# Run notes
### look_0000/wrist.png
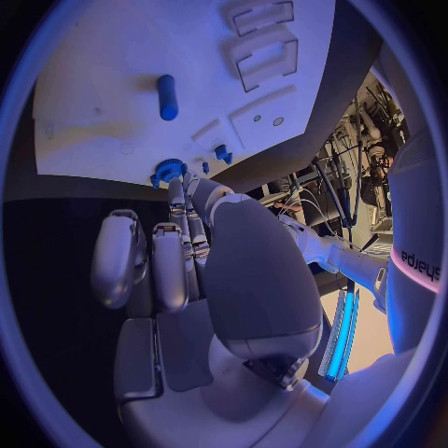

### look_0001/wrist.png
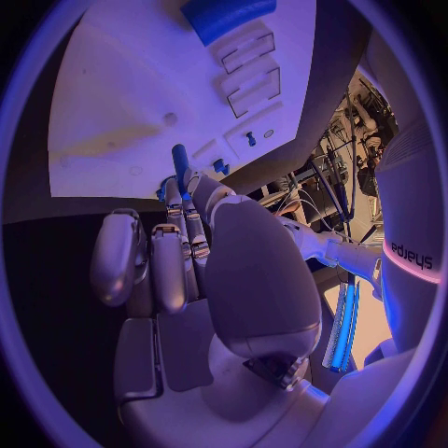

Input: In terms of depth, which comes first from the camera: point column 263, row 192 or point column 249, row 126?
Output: point column 249, row 126
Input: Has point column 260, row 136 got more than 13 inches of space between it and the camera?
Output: no
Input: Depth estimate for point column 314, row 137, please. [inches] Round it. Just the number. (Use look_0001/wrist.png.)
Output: 12
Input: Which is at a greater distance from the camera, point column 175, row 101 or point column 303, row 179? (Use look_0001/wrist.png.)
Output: point column 303, row 179
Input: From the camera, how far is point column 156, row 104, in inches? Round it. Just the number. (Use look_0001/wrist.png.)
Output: 4
